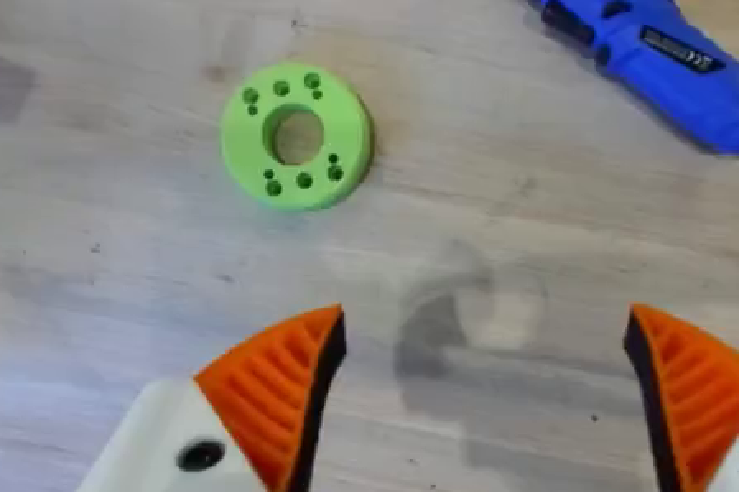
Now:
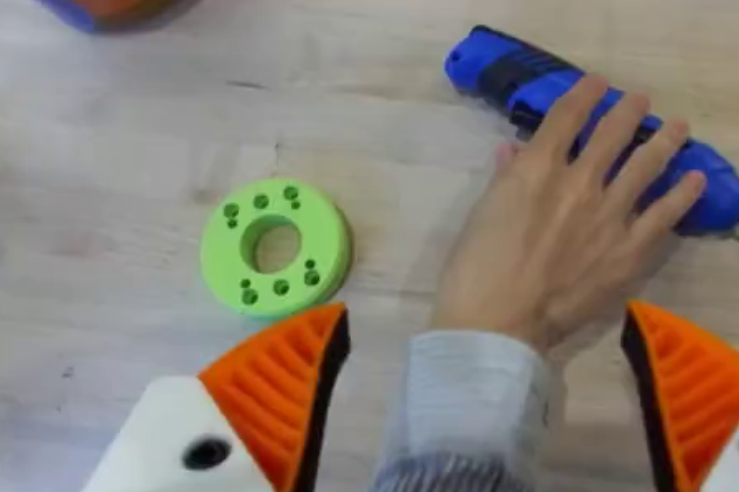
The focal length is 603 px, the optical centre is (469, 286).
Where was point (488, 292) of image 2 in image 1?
moved
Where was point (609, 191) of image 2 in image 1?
moved
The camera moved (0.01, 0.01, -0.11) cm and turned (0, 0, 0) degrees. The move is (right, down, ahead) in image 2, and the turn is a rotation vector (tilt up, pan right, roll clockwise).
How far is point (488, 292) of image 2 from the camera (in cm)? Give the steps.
Match in image 1: it moved, so can't triangulate
Estimated depth ≈ 28.4 cm
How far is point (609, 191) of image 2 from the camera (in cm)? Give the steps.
Match in image 1: it moved, so can't triangulate
Estimated depth ≈ 30.2 cm
